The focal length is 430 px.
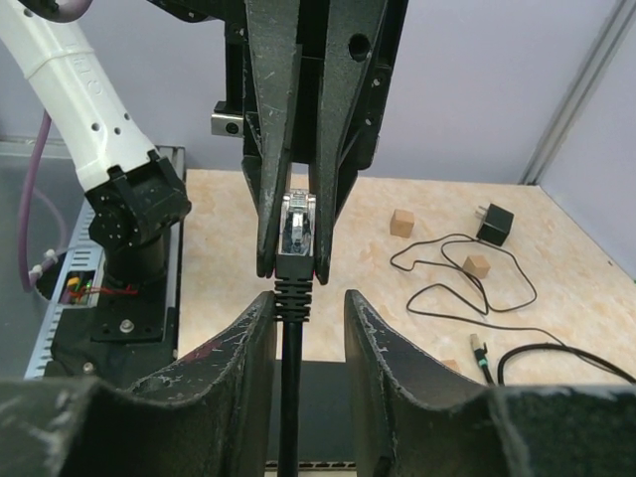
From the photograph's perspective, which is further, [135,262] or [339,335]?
[339,335]

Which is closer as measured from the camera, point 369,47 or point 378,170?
point 369,47

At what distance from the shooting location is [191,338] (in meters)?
0.464

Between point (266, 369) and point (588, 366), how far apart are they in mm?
568

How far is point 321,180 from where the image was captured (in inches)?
5.70

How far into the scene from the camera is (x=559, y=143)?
0.873 metres

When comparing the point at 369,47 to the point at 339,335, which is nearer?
the point at 369,47

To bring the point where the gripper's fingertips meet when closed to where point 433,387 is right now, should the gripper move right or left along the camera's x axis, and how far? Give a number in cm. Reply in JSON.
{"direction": "right", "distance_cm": 2.2}

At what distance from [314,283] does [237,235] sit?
0.135m

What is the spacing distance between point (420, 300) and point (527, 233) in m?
0.303

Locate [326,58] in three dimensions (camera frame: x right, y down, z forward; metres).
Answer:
(0.003, -0.062, 0.148)

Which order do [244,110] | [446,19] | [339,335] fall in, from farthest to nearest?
1. [446,19]
2. [339,335]
3. [244,110]

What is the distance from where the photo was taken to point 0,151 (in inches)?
25.58

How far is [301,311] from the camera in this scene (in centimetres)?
14.0

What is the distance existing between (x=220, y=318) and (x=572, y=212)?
722mm

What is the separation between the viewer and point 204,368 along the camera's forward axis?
3.24 inches

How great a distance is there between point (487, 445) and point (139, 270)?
19.26 inches

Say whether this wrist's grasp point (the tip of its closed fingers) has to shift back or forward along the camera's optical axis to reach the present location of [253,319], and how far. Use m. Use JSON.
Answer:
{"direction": "back", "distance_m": 0.036}

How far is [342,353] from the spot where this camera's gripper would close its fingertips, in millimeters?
352

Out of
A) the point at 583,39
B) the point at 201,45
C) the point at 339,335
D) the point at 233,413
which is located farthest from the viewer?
the point at 583,39

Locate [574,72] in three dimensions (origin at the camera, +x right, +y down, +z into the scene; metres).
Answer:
(0.488, -0.316, 0.804)

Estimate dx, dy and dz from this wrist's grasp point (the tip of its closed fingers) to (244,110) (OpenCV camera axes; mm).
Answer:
(-29, -76, 37)

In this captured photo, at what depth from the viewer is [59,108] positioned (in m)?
0.389

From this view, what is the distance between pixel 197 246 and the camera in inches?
22.63

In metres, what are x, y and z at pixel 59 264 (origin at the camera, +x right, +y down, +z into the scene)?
(-0.305, 0.031, 0.506)

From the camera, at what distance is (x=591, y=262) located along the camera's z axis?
70.8 centimetres

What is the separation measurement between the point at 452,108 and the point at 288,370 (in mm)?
777
